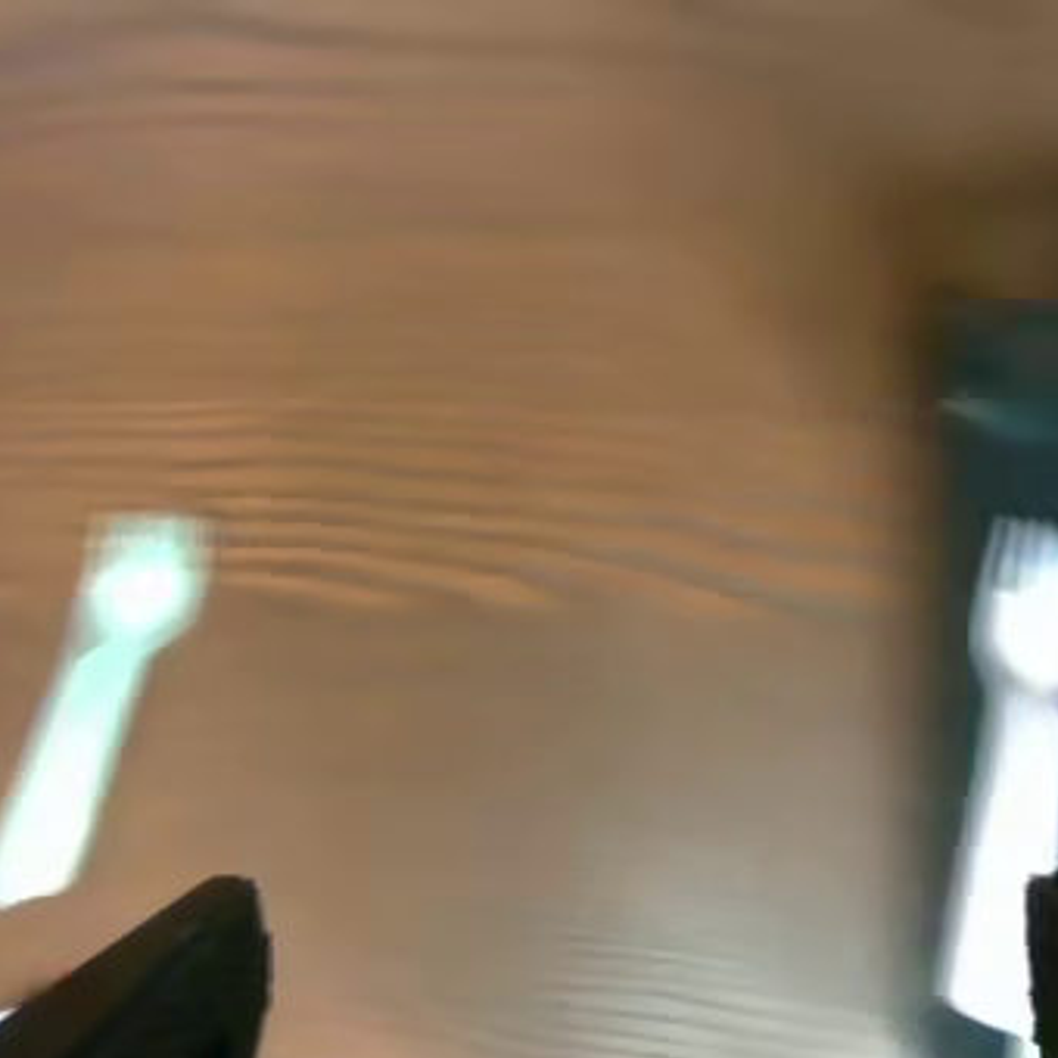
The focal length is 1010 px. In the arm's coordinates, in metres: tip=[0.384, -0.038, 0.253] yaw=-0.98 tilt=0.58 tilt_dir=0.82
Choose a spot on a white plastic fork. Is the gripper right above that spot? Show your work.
White plastic fork: pixel (141, 592)
Where the gripper would land: (784, 742)
Error right in the picture ≈ -0.253 m
Error up in the picture ≈ 0.054 m
Picture right, in the arm's axes = (cos(yaw), sin(yaw)) = (cos(-0.98), sin(-0.98)) = (0.557, -0.830)
Picture up, in the arm's axes = (-sin(yaw), cos(yaw)) = (0.830, 0.557)
Move = error right × picture right + error up × picture up = -0.253 × (0.557, -0.830) + 0.054 × (0.830, 0.557) = (-0.096, 0.240) m
New position = tip + move = (0.384, -0.038) + (-0.096, 0.240) = (0.288, 0.202) m
Distance to move = √((-0.096)² + 0.240²) = 0.258 m
Lined up (within 0.02 m)? 0.258 ≥ 0.02, so no
